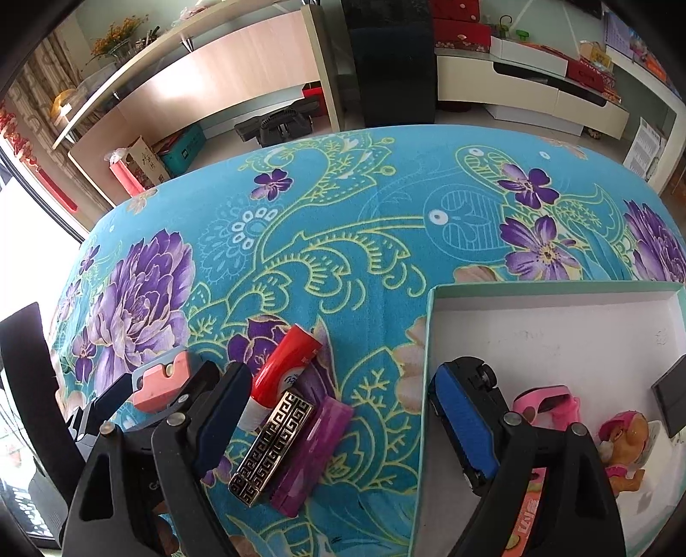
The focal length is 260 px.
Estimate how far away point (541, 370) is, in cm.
12.3
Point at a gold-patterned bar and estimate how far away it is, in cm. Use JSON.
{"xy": [272, 448], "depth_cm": 12.8}
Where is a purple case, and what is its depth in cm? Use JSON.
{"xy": [313, 456], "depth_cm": 12.8}
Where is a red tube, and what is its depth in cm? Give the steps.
Pixel: (281, 375)
Edge pixels: (260, 370), (286, 389)
Size in the image = √((286 - 260)² + (389 - 370)²) = 32 px
True size ≈ 1.8 cm
Distance = focal length · true size / size in the image = 260 · 1.8 / 32 = 14.6 cm
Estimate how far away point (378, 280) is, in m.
0.175
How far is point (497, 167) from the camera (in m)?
0.196
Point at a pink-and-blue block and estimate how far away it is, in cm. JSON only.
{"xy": [161, 384], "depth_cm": 14.9}
